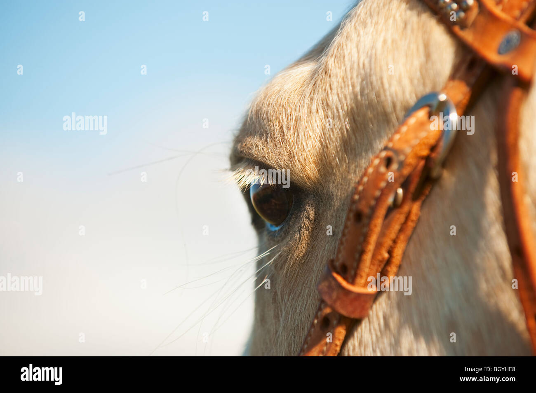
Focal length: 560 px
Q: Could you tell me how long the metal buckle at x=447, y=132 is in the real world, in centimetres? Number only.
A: 3.7
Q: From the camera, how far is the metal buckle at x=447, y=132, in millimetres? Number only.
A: 251
